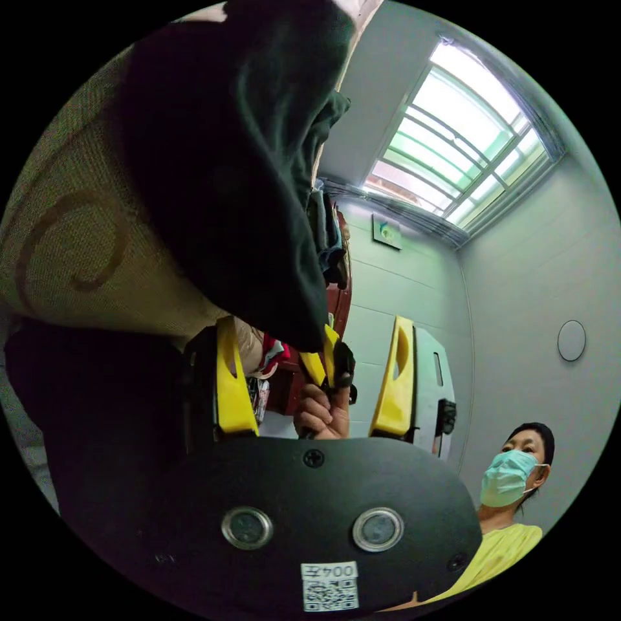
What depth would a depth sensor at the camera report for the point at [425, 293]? 2.29m.
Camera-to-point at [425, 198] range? 2.34m.
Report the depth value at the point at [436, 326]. 2.16m.
